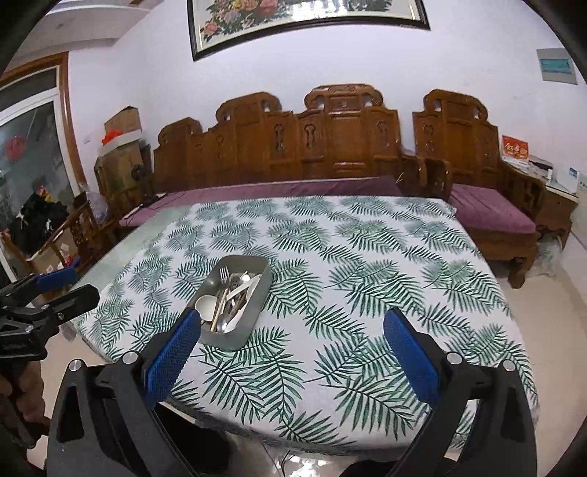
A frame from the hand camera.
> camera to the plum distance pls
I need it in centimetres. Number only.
Not found
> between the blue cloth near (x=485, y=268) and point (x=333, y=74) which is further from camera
Blue cloth not visible
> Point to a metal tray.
(x=256, y=297)
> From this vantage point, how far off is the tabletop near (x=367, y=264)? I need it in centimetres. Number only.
50.3
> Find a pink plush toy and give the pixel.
Pink plush toy not visible
